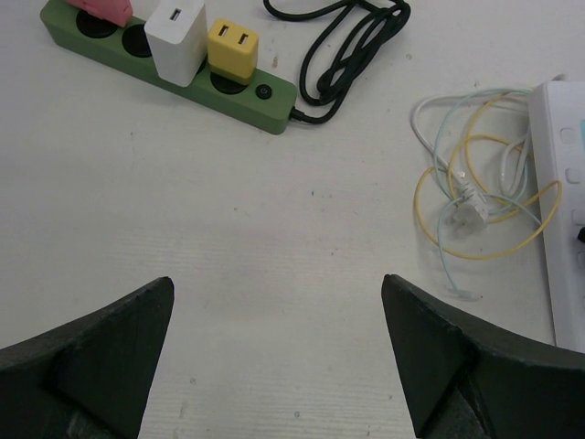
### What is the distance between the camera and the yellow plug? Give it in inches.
11.8 in.

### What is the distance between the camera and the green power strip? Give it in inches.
13.4 in.

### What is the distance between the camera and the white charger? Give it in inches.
10.9 in.

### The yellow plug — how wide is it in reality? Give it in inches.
It measures about 1.8 in.

